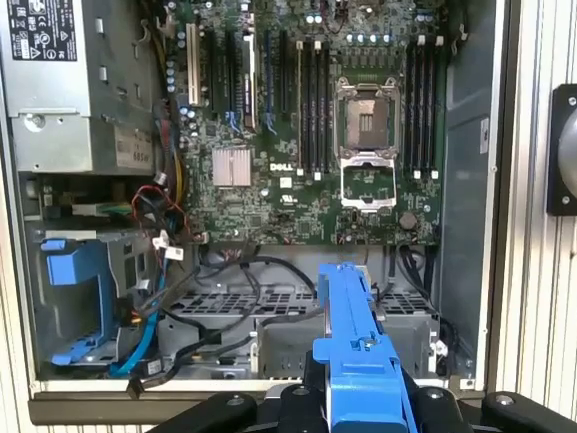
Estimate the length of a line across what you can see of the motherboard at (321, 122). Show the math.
Physical size ~ 31.0 cm
Edge pixels: (181, 122), (443, 122)
Size in pixels = 443 - 181 = 262 px
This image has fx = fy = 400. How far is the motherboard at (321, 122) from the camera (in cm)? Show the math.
Depth = focal length * physical size / size in pixels = 400 * 31.0 / 262 = 47.3 cm
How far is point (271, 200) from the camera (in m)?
0.48
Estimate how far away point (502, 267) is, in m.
0.34
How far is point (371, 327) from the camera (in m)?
0.15
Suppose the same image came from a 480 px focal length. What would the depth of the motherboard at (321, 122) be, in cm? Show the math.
Depth = focal length * physical size / size in pixels = 480 * 31.0 / 262 = 56.8 cm
